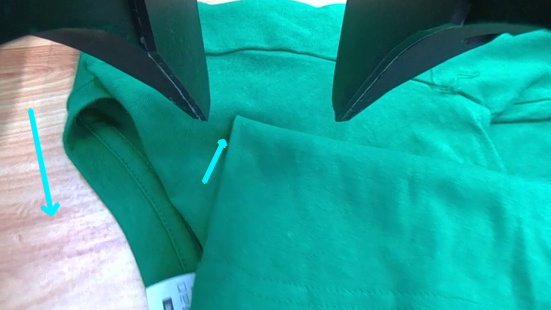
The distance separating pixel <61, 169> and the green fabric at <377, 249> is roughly 6 inches.
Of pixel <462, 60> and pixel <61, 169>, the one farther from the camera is pixel <462, 60>.
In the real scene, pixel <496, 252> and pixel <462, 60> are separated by 5 inches, point to point.
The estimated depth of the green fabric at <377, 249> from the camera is 6 inches.
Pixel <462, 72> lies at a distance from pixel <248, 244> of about 6 inches.
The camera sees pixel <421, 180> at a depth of 7 inches.
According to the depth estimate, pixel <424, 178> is 7 inches from the camera.
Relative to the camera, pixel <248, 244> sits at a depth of 6 inches.
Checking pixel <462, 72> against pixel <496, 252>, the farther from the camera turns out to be pixel <462, 72>.
